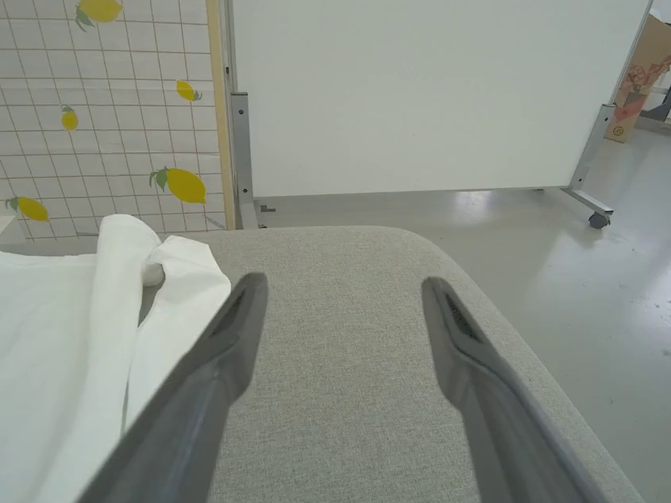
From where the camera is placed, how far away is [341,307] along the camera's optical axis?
0.364 meters

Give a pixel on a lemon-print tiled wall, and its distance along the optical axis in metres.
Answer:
[21,85], 0.717 metres

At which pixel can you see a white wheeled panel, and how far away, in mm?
(418, 78), 1055 mm

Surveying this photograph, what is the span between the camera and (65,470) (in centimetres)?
21.7

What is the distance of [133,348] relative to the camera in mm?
292

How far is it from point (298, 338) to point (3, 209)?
0.893m

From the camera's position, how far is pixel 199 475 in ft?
0.213

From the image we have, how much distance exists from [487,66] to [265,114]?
626 mm

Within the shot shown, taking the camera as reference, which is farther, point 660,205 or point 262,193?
point 660,205

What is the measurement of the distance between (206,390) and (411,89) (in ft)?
3.692

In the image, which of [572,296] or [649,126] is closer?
[572,296]

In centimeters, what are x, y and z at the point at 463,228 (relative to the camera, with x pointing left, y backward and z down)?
(-41.0, -126.5, -7.1)

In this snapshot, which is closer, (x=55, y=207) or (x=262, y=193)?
(x=55, y=207)

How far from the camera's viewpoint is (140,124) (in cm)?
80.8

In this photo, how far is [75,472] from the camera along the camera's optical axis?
0.713 ft

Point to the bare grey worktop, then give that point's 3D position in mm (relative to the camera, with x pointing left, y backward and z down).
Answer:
[338, 442], at (-2, -256, 125)

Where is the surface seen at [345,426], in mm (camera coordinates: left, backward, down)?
(-6, -265, 119)

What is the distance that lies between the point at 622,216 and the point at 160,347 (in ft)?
5.387

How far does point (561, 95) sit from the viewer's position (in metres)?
1.187

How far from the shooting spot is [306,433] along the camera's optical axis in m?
0.257
